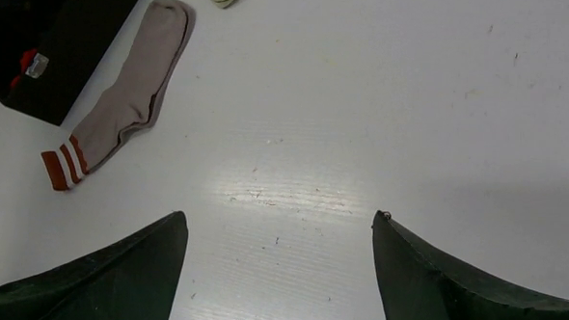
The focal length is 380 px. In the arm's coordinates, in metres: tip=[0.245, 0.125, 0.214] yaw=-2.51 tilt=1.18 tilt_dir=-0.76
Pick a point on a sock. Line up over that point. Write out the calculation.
Sock: at (125, 110)
Where the gripper would land: (379, 254)
Error right in the image ~ -0.302 m
Error up in the image ~ 0.181 m
Image right, in the arm's axes = (cos(yaw), sin(yaw)) = (cos(-2.51), sin(-2.51)) = (-0.807, -0.590)
Image up, in the arm's axes = (-sin(yaw), cos(yaw)) = (0.590, -0.807)
Move = error right * image right + error up * image up = -0.302 * (-0.807, -0.590) + 0.181 * (0.590, -0.807) = (0.351, 0.032) m
New position = tip + move = (0.245, 0.125) + (0.351, 0.032) = (0.596, 0.157) m
Distance to move = sqrt(0.351**2 + 0.032**2) = 0.352 m
Lined up before moving (within 0.02 m)? 0.352 >= 0.02, so no
